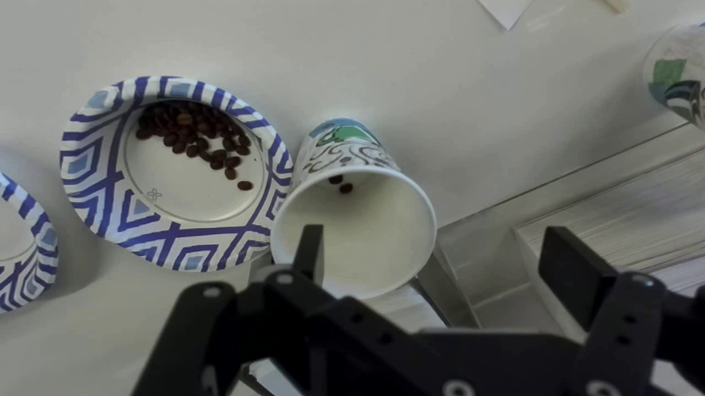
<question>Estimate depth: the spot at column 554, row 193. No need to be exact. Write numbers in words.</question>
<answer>three hundred sixty-four millimetres</answer>
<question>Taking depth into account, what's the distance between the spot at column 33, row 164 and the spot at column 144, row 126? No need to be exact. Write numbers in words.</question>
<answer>ninety-two millimetres</answer>
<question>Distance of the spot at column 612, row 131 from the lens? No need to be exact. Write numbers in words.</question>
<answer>three hundred thirty-eight millimetres</answer>
